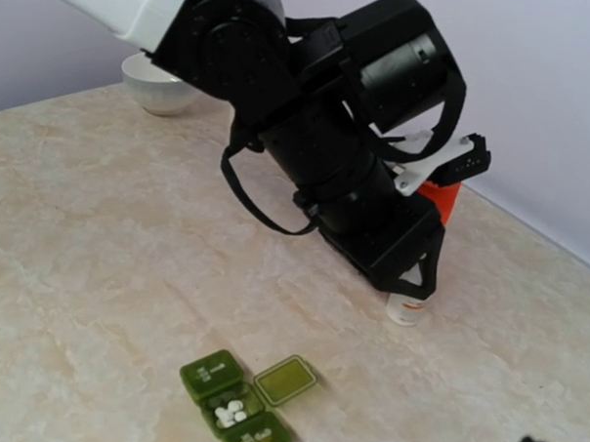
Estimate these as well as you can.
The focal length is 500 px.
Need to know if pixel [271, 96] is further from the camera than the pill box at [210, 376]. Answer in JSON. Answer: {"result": false}
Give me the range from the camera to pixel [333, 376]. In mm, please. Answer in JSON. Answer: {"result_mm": 381}
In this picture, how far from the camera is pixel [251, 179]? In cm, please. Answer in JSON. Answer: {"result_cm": 57.9}
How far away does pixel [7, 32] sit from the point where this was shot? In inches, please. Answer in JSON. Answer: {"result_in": 24.5}
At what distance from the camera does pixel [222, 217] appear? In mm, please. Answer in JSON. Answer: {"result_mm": 516}
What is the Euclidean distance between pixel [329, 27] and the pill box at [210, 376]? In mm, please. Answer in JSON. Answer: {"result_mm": 242}
